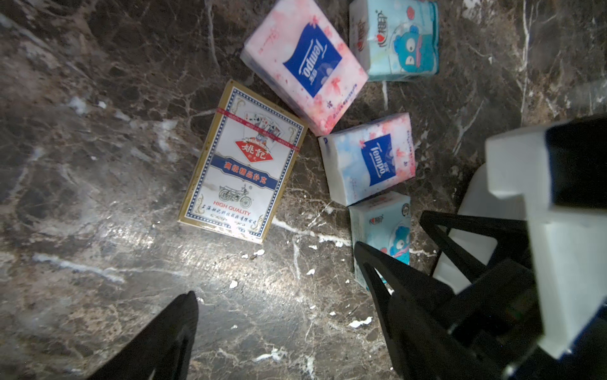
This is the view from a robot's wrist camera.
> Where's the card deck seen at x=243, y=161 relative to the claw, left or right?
Left.
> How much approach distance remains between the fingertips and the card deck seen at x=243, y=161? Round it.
7 cm.
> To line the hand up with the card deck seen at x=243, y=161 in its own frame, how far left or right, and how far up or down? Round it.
4 cm to the left, then 4 cm up.
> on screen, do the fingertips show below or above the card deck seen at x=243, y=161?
Below.
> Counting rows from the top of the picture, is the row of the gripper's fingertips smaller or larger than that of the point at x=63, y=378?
Smaller.
